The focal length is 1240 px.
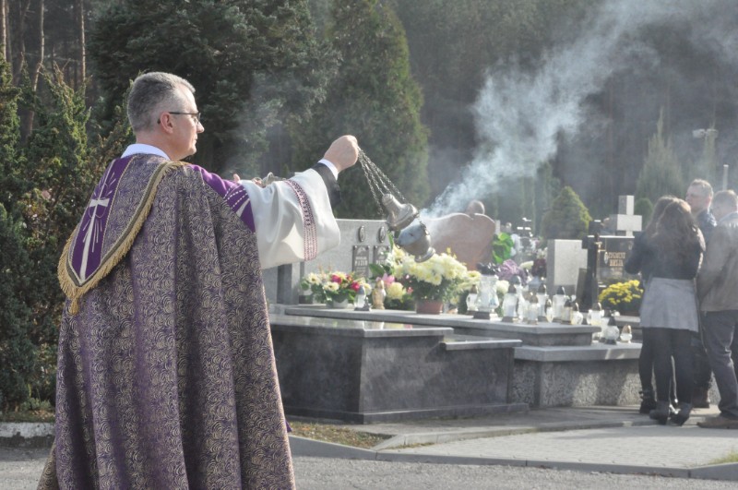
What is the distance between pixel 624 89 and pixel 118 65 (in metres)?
28.6

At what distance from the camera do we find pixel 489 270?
12.0 m

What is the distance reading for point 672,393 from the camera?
10.5 metres

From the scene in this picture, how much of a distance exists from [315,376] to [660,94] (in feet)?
148

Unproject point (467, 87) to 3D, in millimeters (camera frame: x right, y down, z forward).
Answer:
(4252, -6827, 53594)

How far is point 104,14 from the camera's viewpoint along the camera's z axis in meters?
28.9

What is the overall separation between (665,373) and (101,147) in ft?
15.2

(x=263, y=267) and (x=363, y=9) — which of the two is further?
(x=363, y=9)

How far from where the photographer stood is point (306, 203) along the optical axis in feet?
14.4

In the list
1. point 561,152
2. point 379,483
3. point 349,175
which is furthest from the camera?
point 561,152

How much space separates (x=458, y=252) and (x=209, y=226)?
1597cm

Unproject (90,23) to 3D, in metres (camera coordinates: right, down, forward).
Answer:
(-9.06, -7.21, 40.34)

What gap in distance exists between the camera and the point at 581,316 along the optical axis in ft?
39.0

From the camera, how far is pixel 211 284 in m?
4.17

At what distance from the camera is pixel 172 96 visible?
4348 millimetres

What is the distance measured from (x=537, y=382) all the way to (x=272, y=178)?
10.0 feet

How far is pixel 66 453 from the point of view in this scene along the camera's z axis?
4250 millimetres

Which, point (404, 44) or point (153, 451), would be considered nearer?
point (153, 451)

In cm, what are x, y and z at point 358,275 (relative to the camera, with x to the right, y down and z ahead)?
(-12, 34, 1395)

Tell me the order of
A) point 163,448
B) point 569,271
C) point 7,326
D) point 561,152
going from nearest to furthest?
point 163,448 < point 7,326 < point 569,271 < point 561,152

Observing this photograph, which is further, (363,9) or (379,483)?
(363,9)

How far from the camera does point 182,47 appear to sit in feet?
95.5

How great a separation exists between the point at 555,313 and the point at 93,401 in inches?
327
